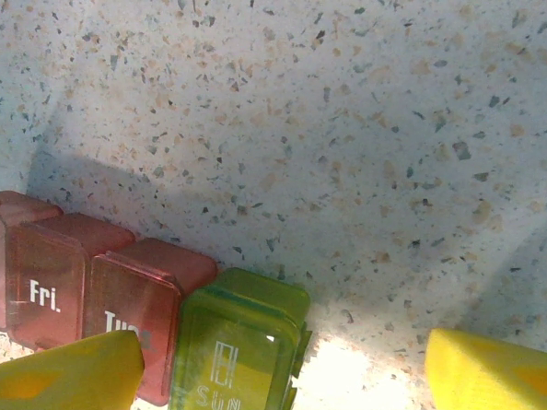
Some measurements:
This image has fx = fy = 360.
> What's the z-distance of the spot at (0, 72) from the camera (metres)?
About 0.12 metres.
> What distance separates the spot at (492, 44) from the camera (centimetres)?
About 8 centimetres.
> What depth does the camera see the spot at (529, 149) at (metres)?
About 0.08 metres.
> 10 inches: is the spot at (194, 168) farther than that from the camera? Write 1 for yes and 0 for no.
0
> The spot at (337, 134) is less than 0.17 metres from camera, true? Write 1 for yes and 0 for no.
1
